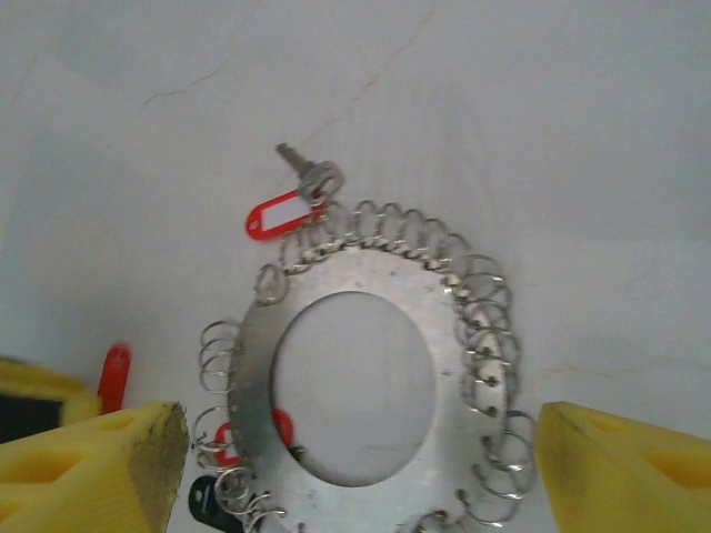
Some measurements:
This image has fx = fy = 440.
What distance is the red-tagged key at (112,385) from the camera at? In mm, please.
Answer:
The camera is 278 millimetres from the red-tagged key at (112,385).
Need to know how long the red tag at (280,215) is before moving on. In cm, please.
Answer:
Approximately 3.9 centimetres.
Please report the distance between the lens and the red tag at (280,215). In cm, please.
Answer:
23.9 centimetres from the camera.
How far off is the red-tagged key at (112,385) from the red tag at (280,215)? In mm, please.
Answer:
Estimated: 160 millimetres.
